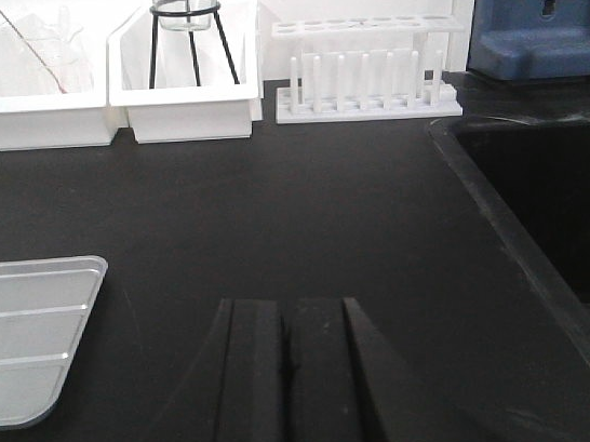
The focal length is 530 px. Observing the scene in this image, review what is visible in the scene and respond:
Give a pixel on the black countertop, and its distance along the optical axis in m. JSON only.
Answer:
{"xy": [298, 202], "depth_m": 0.481}

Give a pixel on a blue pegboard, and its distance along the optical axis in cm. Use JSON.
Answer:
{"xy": [552, 9], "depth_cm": 71.1}

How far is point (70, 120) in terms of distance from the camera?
0.576 meters

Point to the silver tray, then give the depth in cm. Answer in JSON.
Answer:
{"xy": [17, 327], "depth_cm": 34.7}

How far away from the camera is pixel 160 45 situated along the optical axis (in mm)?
650

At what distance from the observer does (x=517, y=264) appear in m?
0.394

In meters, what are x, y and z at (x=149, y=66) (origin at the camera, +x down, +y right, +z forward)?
(-0.188, -0.177, 0.641)

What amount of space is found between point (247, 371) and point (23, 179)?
1.729ft

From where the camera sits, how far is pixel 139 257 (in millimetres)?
420

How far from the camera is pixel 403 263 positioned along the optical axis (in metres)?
0.401

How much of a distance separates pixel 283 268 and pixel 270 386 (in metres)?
0.318

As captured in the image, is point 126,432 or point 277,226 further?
point 277,226

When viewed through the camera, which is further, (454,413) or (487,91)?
(487,91)

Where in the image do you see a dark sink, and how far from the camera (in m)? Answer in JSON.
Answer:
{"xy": [547, 214], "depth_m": 0.631}

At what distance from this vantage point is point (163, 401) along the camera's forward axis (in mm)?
313

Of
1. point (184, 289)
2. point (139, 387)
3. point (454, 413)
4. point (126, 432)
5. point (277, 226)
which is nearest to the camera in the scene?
point (454, 413)

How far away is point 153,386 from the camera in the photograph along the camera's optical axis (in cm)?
31.4

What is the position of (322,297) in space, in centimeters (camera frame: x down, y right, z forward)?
(5.3, 1.9, 37.3)

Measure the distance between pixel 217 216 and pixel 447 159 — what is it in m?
0.239

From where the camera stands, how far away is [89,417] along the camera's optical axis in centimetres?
29.8

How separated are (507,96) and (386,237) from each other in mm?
338
